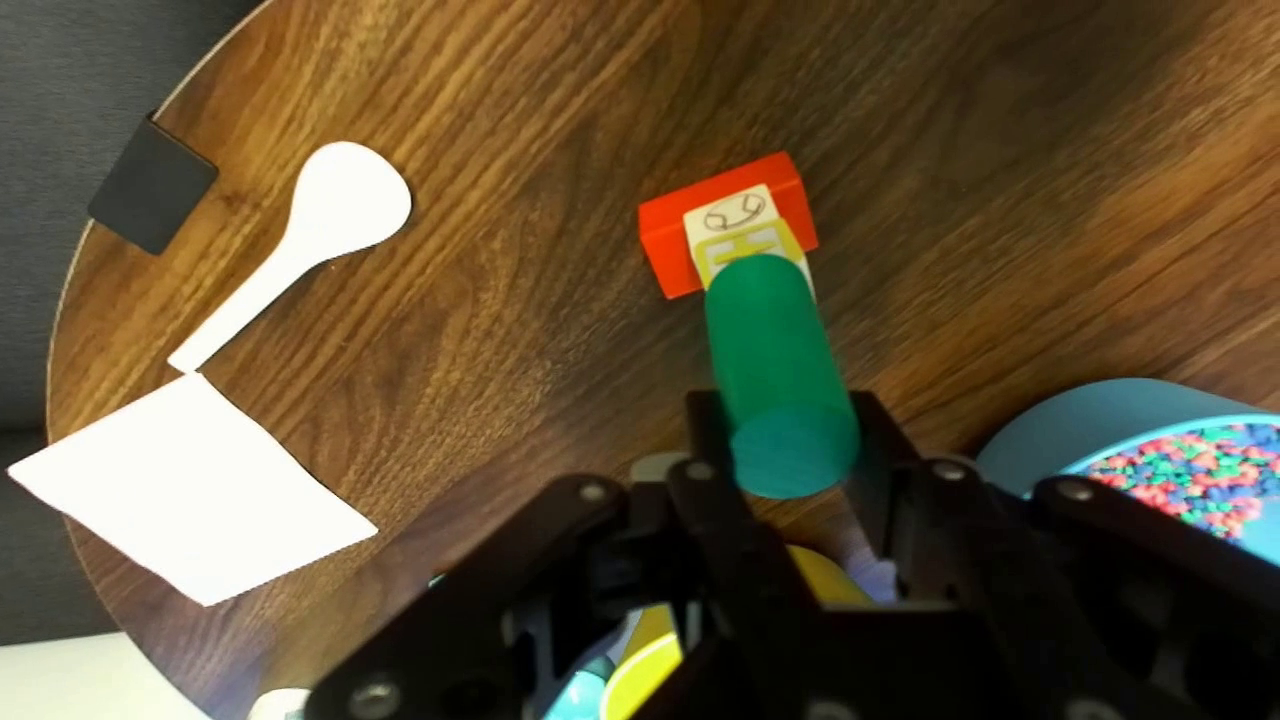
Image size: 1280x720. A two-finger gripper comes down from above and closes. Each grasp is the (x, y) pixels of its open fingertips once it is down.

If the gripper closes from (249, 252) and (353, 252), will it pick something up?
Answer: No

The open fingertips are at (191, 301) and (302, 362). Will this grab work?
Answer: No

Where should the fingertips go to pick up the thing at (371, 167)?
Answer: [[251, 221], [348, 281]]

